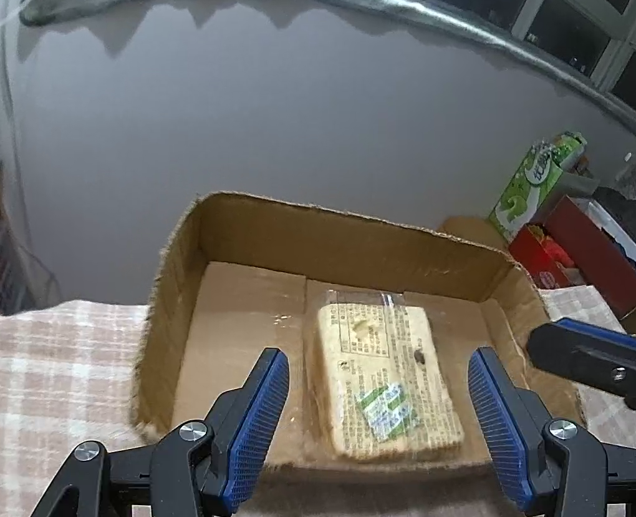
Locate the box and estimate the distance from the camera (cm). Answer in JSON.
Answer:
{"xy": [338, 225], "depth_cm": 27.5}

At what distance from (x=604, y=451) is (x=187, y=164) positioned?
0.661 metres

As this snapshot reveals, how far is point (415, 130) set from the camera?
27.03 inches

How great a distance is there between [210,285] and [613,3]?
2167mm

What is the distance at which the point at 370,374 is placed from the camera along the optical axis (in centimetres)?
21.4

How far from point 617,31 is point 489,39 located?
161.8 cm

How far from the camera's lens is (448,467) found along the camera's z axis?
155mm

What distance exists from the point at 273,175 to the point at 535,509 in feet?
2.198

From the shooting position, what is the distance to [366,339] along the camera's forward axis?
0.750 ft

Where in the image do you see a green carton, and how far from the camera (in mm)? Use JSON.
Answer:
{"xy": [538, 191], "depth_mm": 783}

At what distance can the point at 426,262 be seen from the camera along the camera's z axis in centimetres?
29.6

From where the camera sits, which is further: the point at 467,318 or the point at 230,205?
the point at 467,318

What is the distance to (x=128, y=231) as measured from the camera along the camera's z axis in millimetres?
680

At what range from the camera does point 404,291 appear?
31.1 centimetres

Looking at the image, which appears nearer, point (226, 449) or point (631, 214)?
point (226, 449)

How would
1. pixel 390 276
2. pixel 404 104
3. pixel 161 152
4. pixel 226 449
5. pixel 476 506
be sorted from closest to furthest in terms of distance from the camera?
pixel 226 449
pixel 476 506
pixel 390 276
pixel 161 152
pixel 404 104

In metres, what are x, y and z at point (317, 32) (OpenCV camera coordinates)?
(-0.012, -0.341, 0.514)

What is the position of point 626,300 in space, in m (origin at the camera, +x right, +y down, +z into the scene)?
(0.652, 0.094, 0.623)

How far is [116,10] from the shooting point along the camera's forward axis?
1.333 feet
